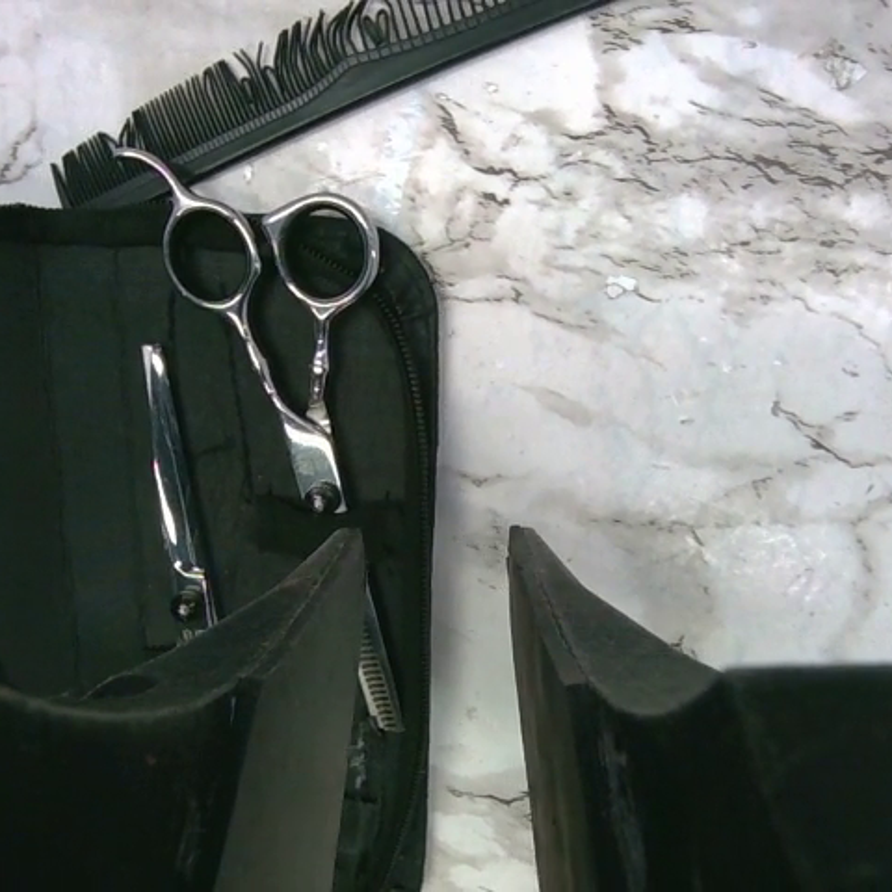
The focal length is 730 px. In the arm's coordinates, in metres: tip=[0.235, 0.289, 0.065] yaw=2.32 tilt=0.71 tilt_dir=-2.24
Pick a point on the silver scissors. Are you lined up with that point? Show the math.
Silver scissors: at (307, 432)
Going straight down, the gripper lands at: (465, 490)
Error right in the picture ~ -0.039 m
Error up in the picture ~ 0.017 m
Picture right, in the arm's axes = (cos(yaw), sin(yaw)) = (cos(2.32), sin(2.32)) = (-0.681, 0.732)
Picture up, in the arm's axes = (-sin(yaw), cos(yaw)) = (-0.732, -0.681)
Move = error right * picture right + error up * picture up = -0.039 * (-0.681, 0.732) + 0.017 * (-0.732, -0.681) = (0.014, -0.040) m
Goal = tip + move = (0.235, 0.289) + (0.014, -0.040) = (0.249, 0.249) m
Distance to move = sqrt(0.014**2 + (-0.040)**2) = 0.042 m
Lined up (within 0.02 m)? 0.042 >= 0.02, so no
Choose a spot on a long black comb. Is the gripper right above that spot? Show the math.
Long black comb: at (329, 64)
Going straight down, the gripper lands at: (465, 490)
Error right in the picture ~ -0.030 m
Error up in the picture ~ 0.107 m
Picture right, in the arm's axes = (cos(yaw), sin(yaw)) = (cos(2.32), sin(2.32)) = (-0.681, 0.732)
Picture up, in the arm's axes = (-sin(yaw), cos(yaw)) = (-0.732, -0.681)
Move = error right * picture right + error up * picture up = -0.030 * (-0.681, 0.732) + 0.107 * (-0.732, -0.681) = (-0.058, -0.095) m
Goal = tip + move = (0.235, 0.289) + (-0.058, -0.095) = (0.177, 0.194) m
Distance to move = sqrt((-0.058)**2 + (-0.095)**2) = 0.111 m
Lined up (within 0.02 m)? 0.111 >= 0.02, so no
